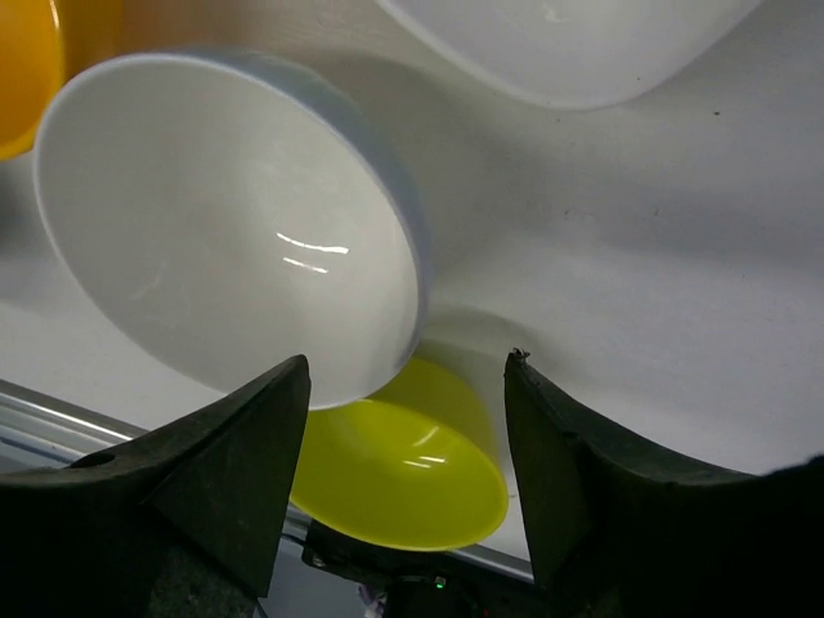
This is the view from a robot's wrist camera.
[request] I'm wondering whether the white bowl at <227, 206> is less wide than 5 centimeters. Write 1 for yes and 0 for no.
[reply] 0
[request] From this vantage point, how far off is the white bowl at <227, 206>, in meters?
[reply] Depth: 0.203 meters.
